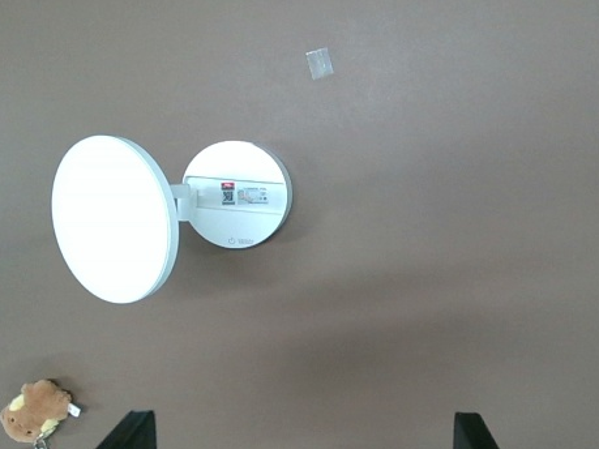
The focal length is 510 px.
1. please estimate depth for the spot at pixel [557, 242]
Use inches. A rough figure will do.
22 inches.
2. Depth of the spot at pixel [556, 165] from the viewer? Use inches. A rough figure will do.
21 inches.
3. What's the depth to the spot at pixel [230, 255]? Use inches. A rough figure will do.
24 inches.
4. Range to the spot at pixel [386, 370]? Use inches. A rough figure will do.
23 inches.
